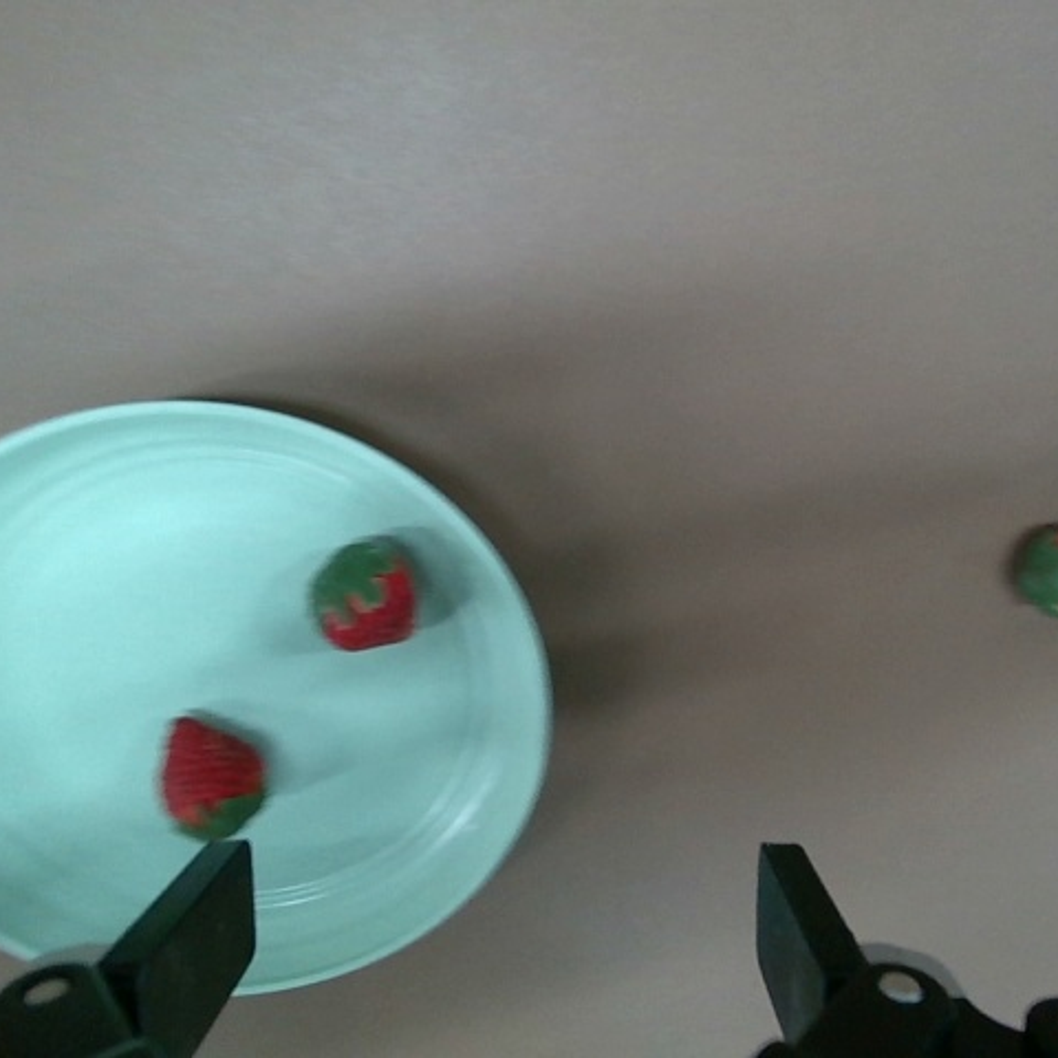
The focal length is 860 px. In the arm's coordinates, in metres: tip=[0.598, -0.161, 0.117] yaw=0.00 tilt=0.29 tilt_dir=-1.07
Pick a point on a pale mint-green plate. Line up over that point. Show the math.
Pale mint-green plate: at (93, 583)
Where the gripper would land: (477, 621)
Error right in the image: about -0.113 m
Error up in the image: about 0.019 m
Image right, in the arm's axes = (cos(yaw), sin(yaw)) = (cos(0.00), sin(0.00)) = (1.000, 0.000)
Image up, in the arm's axes = (-sin(yaw), cos(yaw)) = (0.000, 1.000)
Move = error right * image right + error up * image up = -0.113 * (1.000, 0.000) + 0.019 * (0.000, 1.000) = (-0.113, 0.019) m
Goal = tip + move = (0.598, -0.161) + (-0.113, 0.019) = (0.485, -0.142) m
Length of the move = sqrt((-0.113)^2 + 0.019^2) = 0.115 m
Lined up before the move (within 0.02 m)? 0.115 >= 0.02, so no
